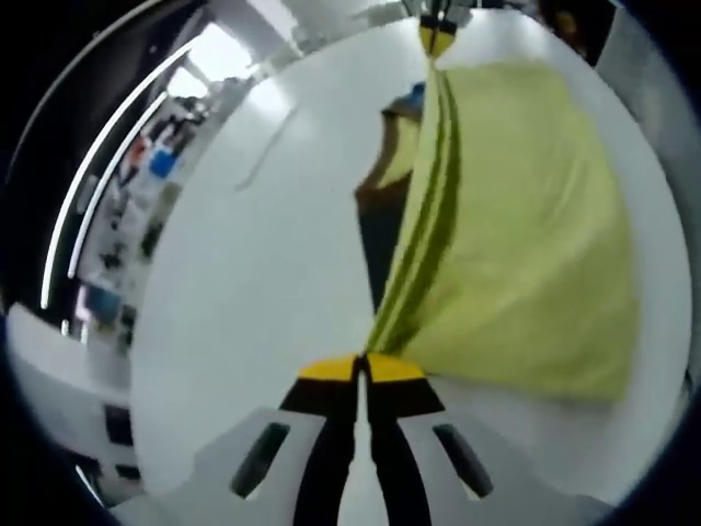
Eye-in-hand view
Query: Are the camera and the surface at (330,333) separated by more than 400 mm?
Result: no
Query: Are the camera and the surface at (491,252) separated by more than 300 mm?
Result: no
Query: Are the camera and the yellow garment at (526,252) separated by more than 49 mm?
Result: yes
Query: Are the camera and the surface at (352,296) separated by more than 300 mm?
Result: no
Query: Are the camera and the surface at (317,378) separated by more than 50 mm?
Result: yes
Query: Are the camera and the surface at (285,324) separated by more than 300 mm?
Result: no
